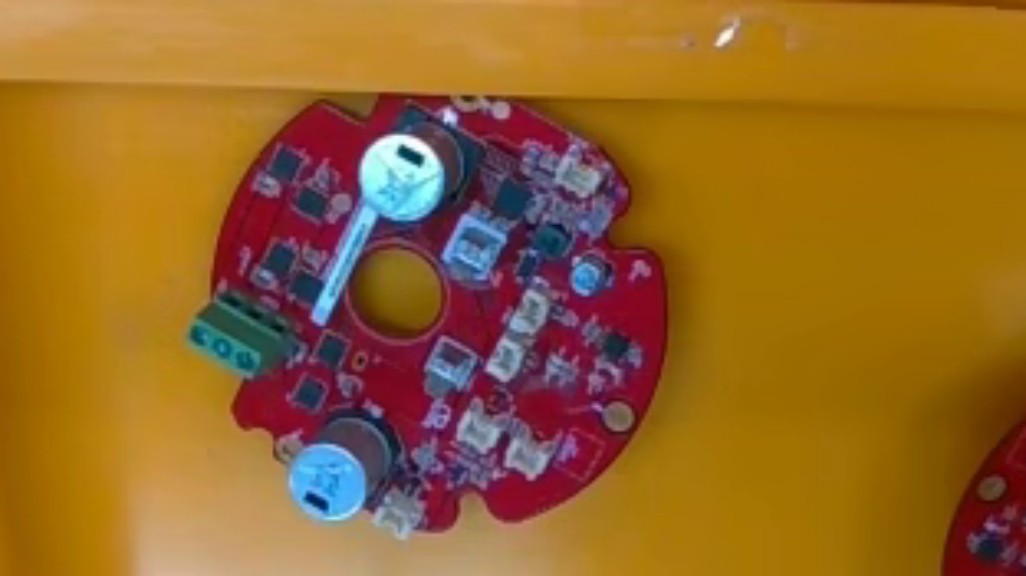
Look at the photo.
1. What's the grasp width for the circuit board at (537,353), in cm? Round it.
Roughly 9 cm
